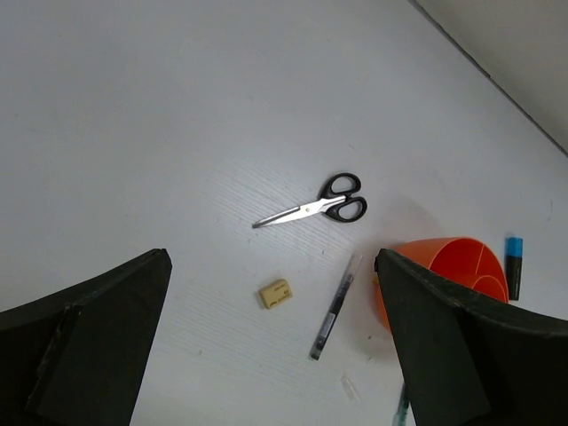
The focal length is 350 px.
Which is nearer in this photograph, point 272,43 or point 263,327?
point 263,327

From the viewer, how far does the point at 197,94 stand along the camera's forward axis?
382 mm

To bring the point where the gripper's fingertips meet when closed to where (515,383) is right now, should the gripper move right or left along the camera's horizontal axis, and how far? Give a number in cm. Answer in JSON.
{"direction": "right", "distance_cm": 4.7}

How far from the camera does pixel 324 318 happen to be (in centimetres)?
42.5

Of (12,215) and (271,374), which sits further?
(271,374)

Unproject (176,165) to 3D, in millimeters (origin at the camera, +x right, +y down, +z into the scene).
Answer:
(-116, -55, 366)

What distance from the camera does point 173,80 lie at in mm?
372

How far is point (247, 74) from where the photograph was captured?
0.409m

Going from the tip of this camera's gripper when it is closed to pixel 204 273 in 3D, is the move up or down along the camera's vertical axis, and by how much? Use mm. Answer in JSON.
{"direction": "down", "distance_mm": 43}

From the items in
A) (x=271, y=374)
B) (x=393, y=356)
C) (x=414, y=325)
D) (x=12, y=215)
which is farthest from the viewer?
(x=393, y=356)

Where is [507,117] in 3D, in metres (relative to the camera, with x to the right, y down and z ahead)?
(0.397, -0.181, 0.618)

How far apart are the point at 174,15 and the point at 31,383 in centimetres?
40.8

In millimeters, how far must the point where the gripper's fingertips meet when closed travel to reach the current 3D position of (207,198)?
244

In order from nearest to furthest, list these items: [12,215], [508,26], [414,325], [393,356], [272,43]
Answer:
[414,325] < [12,215] < [272,43] < [393,356] < [508,26]

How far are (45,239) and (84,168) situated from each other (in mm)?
74

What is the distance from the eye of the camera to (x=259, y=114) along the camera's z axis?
1.350 feet

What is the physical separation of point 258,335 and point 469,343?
13.29 inches

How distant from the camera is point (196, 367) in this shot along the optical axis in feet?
1.174

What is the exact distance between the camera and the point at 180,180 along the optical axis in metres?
0.367

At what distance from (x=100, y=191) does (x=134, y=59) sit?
143mm

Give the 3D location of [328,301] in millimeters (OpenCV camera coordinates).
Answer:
(52, 103, 430)

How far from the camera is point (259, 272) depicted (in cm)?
39.5

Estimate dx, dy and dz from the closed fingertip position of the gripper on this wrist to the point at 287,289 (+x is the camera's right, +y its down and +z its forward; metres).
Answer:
(0.007, 0.066, 0.247)

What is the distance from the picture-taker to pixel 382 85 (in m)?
0.497

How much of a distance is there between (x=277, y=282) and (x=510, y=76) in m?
0.562

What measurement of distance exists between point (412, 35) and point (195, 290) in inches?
19.35

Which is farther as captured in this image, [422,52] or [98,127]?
[422,52]
